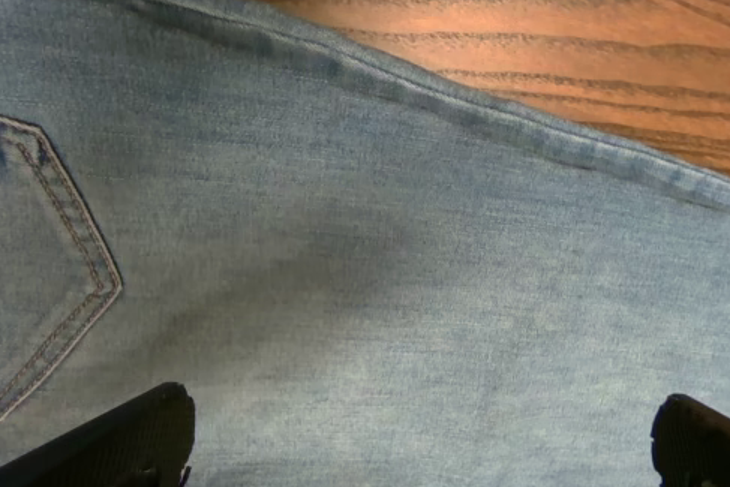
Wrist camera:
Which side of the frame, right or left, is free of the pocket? Right.
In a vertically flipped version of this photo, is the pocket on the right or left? Left.
